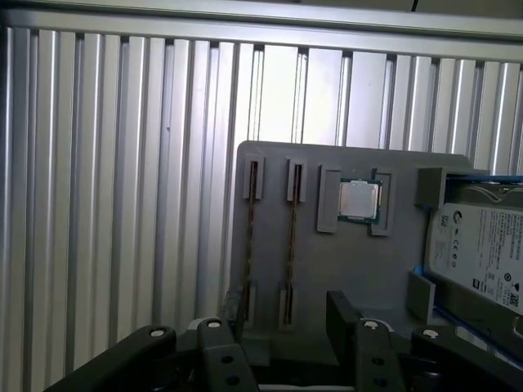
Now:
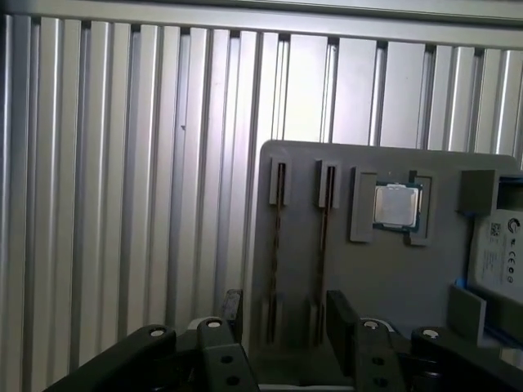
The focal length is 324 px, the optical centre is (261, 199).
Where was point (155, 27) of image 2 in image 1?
[142, 38]
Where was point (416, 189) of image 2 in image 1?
[376, 185]
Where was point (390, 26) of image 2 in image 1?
[355, 37]
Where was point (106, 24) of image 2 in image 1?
[98, 35]
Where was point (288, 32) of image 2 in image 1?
[263, 43]
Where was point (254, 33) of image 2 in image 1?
[232, 44]
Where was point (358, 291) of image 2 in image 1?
[326, 277]
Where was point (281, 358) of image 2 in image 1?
[257, 338]
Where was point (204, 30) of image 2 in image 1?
[187, 41]
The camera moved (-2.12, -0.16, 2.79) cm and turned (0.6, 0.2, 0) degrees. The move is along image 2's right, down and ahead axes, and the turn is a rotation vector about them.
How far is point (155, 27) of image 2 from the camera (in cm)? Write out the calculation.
Same point in image 1: (142, 38)
Lens distortion: small
Without the rotation = (142, 38) rotated by (-0.6, -0.2, 0) degrees = (141, 42)
Parallax in y = 42 − 27 = 15 px
Pixels from centre = 42 − 199 = -157 px
Depth = (focal length × move down − pixels from centre × move ahead) / parallax = (324 × (-0.16) − (-157) × 2.79) / 15 = (-51.84 − (-438.03)) / 15 = 386.19 / 15 = 25.7 cm
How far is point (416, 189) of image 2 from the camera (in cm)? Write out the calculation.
Same point in image 1: (376, 185)
Lens distortion: small
Without the rotation = (376, 185) rotated by (-0.6, -0.2, 0) degrees = (375, 188)
Parallax in x = 375 − 416 = -41 px
Pixels from centre = 375 − 261 = 114 px
Depth = (focal length × move right − pixels from centre × move ahead) / parallax = (324 × (-2.12) − 114 × 2.79) / (-41) = (-686.88 − 318.06) / (-41) = -1004.94 / (-41) = 24.5 cm
